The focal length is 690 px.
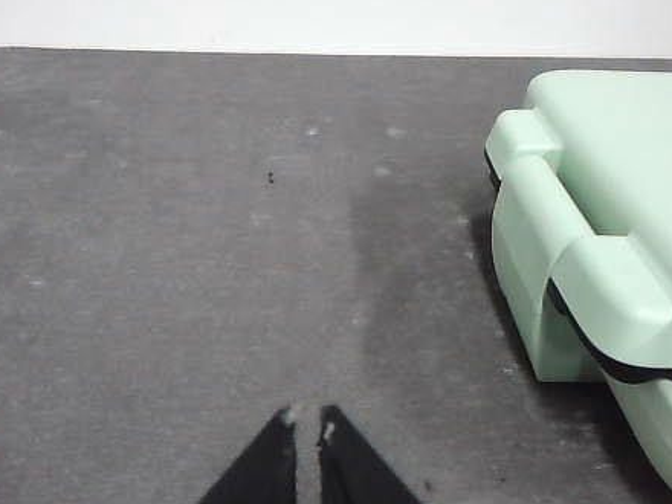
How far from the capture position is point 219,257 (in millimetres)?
379

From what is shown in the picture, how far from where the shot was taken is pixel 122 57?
2.201ft

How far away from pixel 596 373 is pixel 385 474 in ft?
0.725

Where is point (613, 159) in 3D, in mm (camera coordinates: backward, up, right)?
(-291, 38, 114)

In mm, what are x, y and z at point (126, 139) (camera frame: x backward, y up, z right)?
(-505, 82, -154)

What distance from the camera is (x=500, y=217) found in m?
0.335

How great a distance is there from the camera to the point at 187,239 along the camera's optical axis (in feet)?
1.288

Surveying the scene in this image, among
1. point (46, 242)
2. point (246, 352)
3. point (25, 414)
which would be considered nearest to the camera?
point (25, 414)

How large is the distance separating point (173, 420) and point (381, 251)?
16.0cm

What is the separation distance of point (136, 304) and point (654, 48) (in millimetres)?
613

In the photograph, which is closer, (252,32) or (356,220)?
(356,220)

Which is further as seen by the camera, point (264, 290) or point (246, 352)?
point (264, 290)

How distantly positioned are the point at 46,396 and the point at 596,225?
0.768 feet

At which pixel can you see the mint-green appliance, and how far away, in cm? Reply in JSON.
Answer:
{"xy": [642, 249], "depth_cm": 24.5}

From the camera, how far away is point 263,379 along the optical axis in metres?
0.299

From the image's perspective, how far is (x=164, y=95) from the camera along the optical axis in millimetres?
586

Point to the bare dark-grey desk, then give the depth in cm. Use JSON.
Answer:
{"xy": [84, 278], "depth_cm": 35.6}

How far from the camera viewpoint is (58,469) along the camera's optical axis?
0.834ft

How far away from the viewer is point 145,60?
26.30 inches
